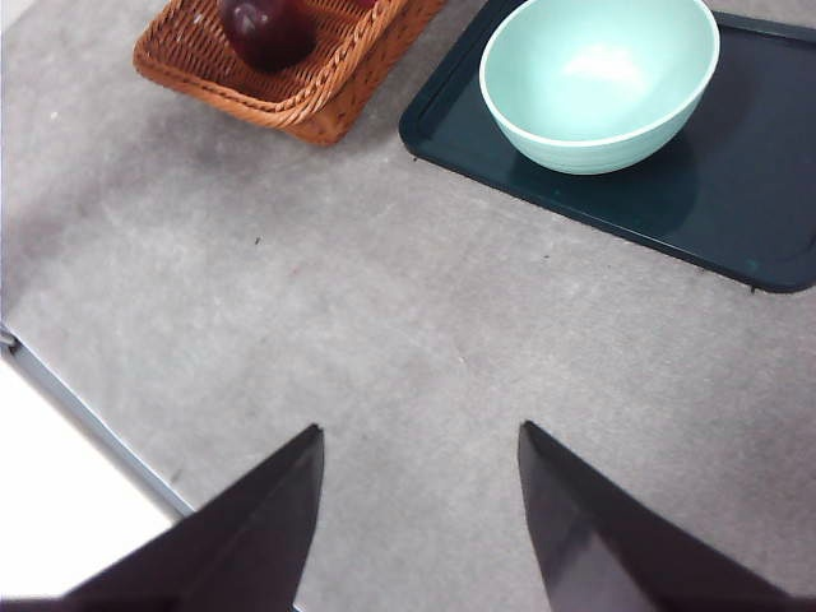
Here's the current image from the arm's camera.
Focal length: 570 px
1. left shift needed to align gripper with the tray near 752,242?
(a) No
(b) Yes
a
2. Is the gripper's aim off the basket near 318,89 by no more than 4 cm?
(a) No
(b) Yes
a
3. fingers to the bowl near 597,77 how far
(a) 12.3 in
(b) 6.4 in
a
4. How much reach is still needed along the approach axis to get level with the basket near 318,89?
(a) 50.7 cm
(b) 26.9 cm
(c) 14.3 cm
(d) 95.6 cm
b
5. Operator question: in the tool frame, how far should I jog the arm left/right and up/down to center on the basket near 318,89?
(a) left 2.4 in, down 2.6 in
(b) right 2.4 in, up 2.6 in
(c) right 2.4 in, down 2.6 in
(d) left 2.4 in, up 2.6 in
d
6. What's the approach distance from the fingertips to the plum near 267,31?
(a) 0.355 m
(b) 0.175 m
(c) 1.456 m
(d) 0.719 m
a
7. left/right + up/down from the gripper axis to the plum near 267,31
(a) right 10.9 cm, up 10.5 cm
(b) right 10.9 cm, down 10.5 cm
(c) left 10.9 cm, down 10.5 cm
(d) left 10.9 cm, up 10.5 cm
d
